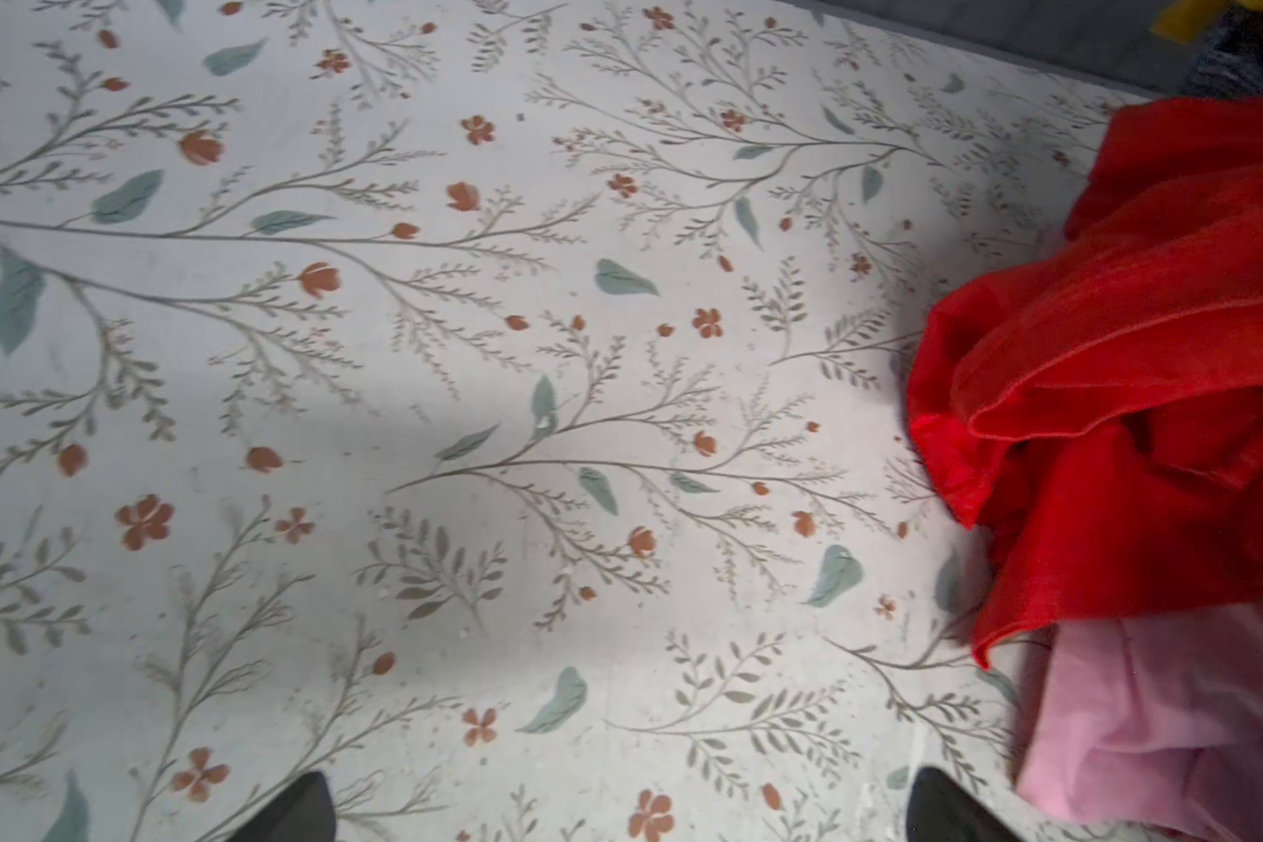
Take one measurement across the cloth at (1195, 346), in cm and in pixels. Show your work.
Physical size ≈ 22.2 cm
Endpoints: (1138, 107), (1256, 597)
Size in the image = √((1256 − 1138)² + (597 − 107)²) = 504 px
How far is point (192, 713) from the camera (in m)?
0.181
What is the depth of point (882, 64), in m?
0.388
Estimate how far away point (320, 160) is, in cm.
25.4
